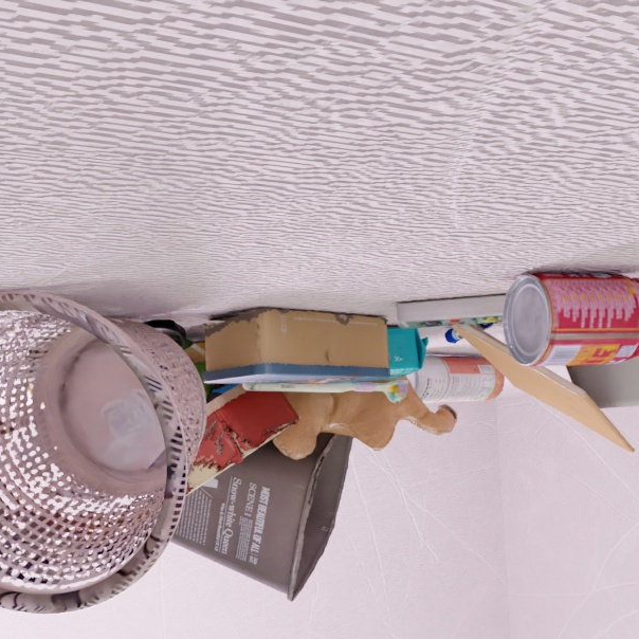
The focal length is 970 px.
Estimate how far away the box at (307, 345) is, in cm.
86.2
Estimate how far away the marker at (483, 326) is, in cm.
95.9
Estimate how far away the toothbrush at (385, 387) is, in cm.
96.7
